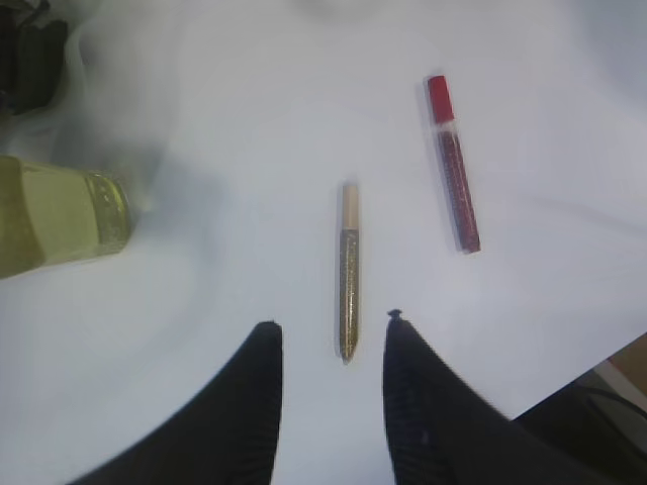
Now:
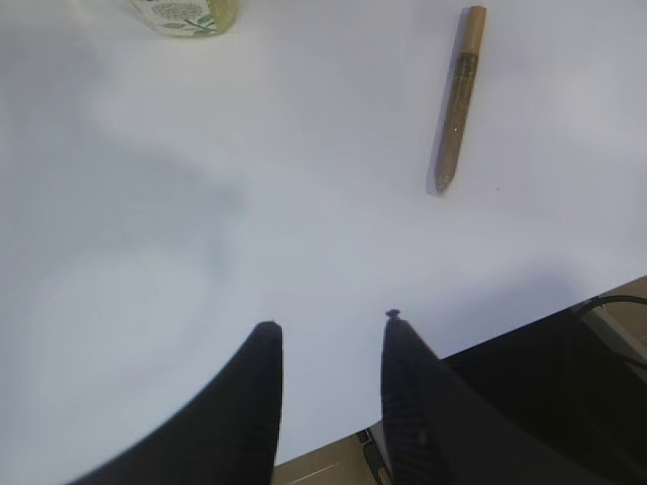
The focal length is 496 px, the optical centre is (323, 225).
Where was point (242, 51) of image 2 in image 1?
[139, 263]
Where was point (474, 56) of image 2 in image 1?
[354, 231]
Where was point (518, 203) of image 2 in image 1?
hidden
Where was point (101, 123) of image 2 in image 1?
[20, 355]
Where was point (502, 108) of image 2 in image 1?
[391, 267]
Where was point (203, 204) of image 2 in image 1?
[129, 411]
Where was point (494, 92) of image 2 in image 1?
[380, 254]
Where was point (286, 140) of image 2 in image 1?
[196, 336]
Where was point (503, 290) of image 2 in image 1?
hidden
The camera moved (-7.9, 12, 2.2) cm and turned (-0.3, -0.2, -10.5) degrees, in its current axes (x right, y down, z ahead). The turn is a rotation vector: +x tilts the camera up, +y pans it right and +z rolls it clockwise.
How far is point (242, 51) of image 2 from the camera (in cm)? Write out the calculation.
Match in image 1: (139, 263)
Lens distortion: small
Corrected for the turn = (139, 263) rotated by (0.3, 0.2, 10.5) degrees = (137, 226)
Shift in y = 226 - 51 = 175 px
Pixels from centre = 226 - 225 = 1 px
Depth = (focal length * move down - pixels from centre * move ahead) / shift = (496 * 12 - 1 * 2.2) / 175 = (5952 - 2.2) / 175 = 5949.8 / 175 = 34.0 cm
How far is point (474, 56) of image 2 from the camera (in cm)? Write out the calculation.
Match in image 1: (354, 231)
Lens distortion: small
Corrected for the turn = (354, 231) rotated by (0.3, 0.2, 10.5) degrees = (354, 234)
Shift in y = 234 - 56 = 178 px
Pixels from centre = 234 - 225 = 9 px
Depth = (focal length * move down - pixels from centre * move ahead) / shift = (496 * 12 - 9 * 2.2) / 178 = (5952 - 19.8) / 178 = 5932.2 / 178 = 33.3 cm
